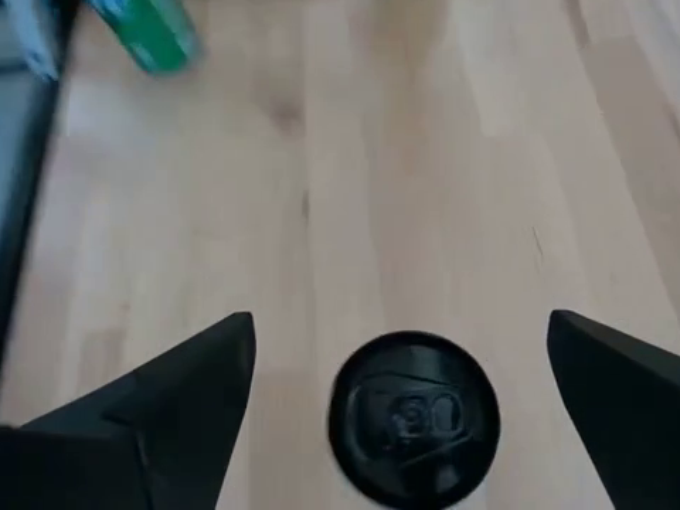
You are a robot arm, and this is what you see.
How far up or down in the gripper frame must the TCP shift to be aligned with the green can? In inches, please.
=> 4.1 inches up.
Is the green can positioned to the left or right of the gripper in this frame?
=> Left.
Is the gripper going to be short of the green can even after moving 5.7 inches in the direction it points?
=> Yes.
